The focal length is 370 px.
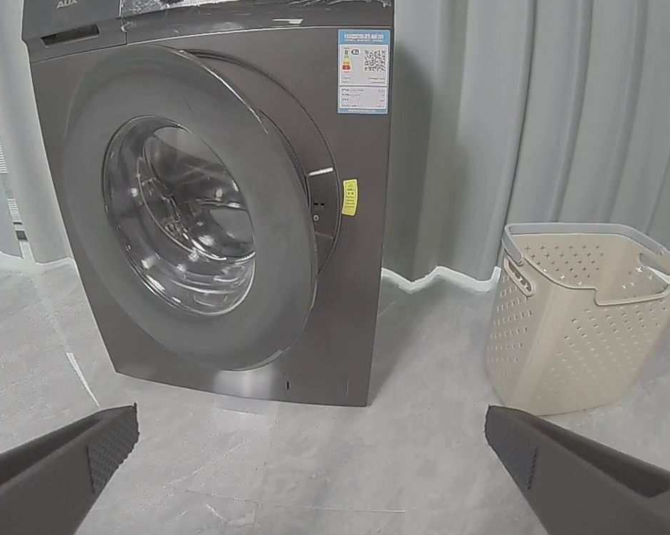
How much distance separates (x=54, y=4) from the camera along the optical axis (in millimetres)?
382

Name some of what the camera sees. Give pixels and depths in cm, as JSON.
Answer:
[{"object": "basket", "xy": [559, 320], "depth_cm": 60.4}]

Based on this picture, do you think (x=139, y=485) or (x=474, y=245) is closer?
(x=139, y=485)

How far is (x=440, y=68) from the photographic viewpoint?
868 millimetres

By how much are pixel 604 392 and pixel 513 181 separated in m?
0.65

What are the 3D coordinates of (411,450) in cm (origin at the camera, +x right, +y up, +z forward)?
(15.3, -36.5, 69.7)

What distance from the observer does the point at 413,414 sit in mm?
774

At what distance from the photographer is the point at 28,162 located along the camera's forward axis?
102.6 cm

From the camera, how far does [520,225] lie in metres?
0.77

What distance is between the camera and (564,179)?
103.2cm

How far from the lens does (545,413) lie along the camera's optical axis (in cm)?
73.7

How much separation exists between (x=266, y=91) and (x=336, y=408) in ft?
2.12

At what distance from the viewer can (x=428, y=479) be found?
0.64m

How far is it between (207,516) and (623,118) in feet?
4.71

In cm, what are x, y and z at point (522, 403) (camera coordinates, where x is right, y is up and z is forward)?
(39.7, -29.4, 72.8)

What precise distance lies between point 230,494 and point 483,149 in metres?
1.06

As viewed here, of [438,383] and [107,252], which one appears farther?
[438,383]

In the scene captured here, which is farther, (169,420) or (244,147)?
(169,420)
